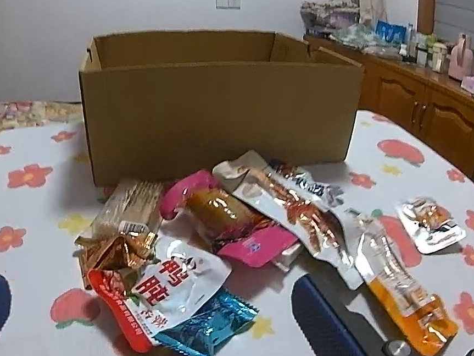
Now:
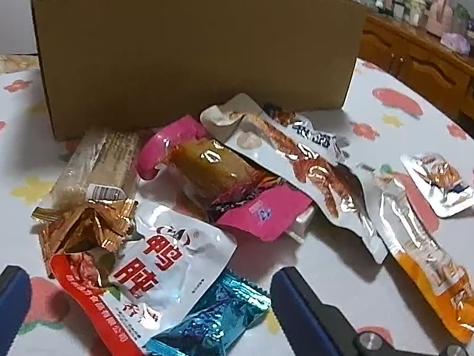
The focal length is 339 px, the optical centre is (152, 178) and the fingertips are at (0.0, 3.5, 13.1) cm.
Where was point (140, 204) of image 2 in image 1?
[160, 237]
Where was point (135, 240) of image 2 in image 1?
[153, 263]
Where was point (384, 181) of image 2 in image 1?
[366, 223]
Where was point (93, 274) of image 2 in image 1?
[120, 286]
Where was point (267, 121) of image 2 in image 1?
[269, 175]
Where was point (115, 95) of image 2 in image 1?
[145, 151]
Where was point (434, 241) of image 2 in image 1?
[405, 272]
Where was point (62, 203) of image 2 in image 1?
[100, 234]
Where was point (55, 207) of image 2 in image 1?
[93, 237]
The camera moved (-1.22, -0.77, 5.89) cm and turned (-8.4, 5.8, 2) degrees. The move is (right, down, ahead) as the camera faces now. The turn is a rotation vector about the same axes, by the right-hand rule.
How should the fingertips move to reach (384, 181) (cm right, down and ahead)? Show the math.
Match in image 1: (366, 223)
Lens distortion: too large to triangulate
Depth by eye: about 19.8 cm
Right of the camera: about 16.4 cm
Down from the camera: about 0.3 cm
From the fingertips = (right, down, depth) - fingertips = (16.4, 0.3, 19.8) - (0.0, 3.5, 13.1) = (16.4, -3.2, 6.7) cm
Would closing now pinch that exact spot? no
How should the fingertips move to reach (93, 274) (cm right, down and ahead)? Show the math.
Match in image 1: (120, 286)
Lens distortion: small
Without the rotation = (120, 286) rotated by (8.4, -5.8, -2) degrees = (90, 236)
Shift in y = 236 - 274 = -38 px
Pixels from centre = 236 - 178 = 58 px
Depth = (focal length * move down - pixels from centre * move ahead) / shift = (339 * (-0.77) - 58 * 5.89) / (-38) = (-261.03 - 341.62) / (-38) = -602.65 / (-38) = 15.9 cm
Right of the camera: about -2.9 cm
Down from the camera: about 4.7 cm
From the fingertips = (right, down, depth) - fingertips = (-2.9, 4.7, 15.9) - (0.0, 3.5, 13.1) = (-2.9, 1.2, 2.8) cm
Would closing now pinch that exact spot? no
